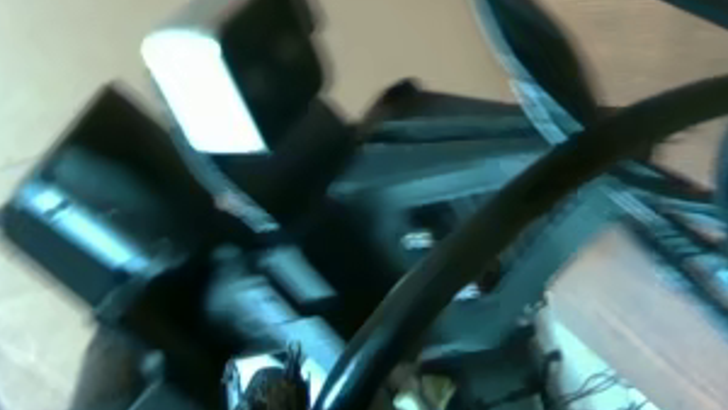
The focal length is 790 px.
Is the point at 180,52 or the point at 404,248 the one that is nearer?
the point at 180,52

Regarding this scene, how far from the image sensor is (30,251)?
286mm

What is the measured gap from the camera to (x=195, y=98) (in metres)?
0.214

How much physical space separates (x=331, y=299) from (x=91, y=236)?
10.4 cm

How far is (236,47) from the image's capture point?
205 mm

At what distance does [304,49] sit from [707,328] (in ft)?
1.700

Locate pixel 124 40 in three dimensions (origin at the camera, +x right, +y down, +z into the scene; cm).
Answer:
(-27.0, -18.6, 86.8)

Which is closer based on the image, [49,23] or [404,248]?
[404,248]

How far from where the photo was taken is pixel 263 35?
8.46 inches

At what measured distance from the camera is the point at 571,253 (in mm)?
220

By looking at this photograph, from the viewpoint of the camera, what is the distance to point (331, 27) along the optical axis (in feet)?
2.979

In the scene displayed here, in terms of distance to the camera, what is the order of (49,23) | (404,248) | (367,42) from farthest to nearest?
(367,42) → (49,23) → (404,248)

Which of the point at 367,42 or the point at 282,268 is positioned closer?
the point at 282,268

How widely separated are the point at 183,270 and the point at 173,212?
23 mm

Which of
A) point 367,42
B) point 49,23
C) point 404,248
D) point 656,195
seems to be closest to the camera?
point 656,195

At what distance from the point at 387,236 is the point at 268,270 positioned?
3.5 centimetres

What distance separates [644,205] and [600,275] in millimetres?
645

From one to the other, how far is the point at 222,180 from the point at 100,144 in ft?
0.192

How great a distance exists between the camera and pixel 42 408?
2.994ft

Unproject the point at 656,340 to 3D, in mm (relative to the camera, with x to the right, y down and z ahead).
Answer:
(264, 121, 737)

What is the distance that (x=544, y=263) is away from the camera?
8.78 inches

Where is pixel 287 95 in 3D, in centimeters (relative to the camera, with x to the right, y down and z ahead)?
(-2.2, -3.2, 22.4)

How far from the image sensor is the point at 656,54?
1.910 ft
